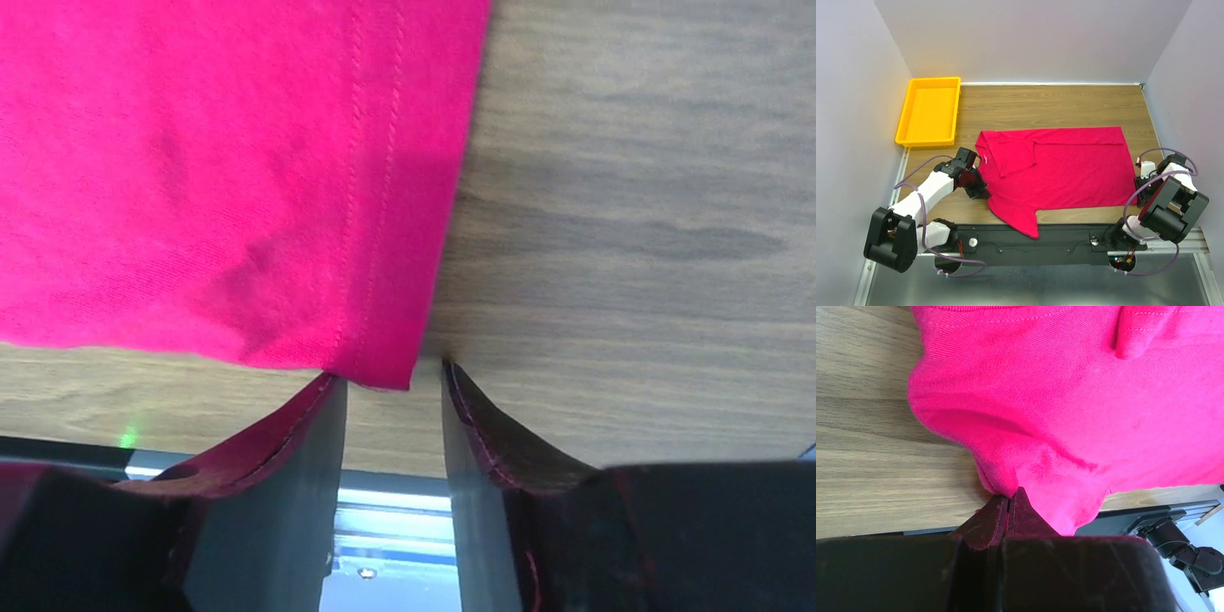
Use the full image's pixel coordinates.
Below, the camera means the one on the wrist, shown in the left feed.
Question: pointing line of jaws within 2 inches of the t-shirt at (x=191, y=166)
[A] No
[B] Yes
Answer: A

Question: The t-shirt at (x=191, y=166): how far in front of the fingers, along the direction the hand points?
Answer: 1.0 centimeters

